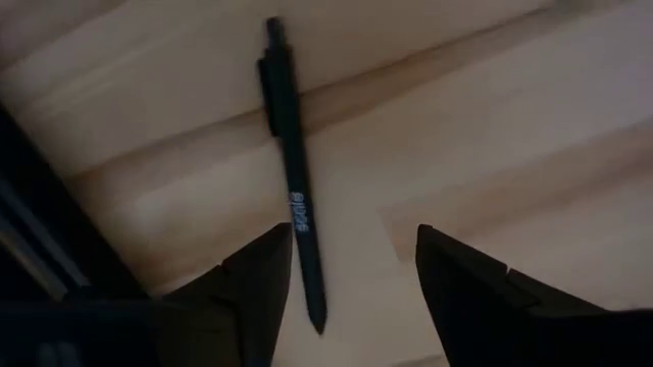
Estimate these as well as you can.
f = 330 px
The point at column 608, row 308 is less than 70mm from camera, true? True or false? False
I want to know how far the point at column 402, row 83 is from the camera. 125mm
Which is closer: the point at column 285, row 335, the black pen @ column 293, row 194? The black pen @ column 293, row 194
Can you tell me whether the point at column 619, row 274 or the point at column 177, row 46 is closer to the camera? The point at column 177, row 46
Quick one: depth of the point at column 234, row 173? 144mm
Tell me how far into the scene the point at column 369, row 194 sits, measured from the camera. 143mm
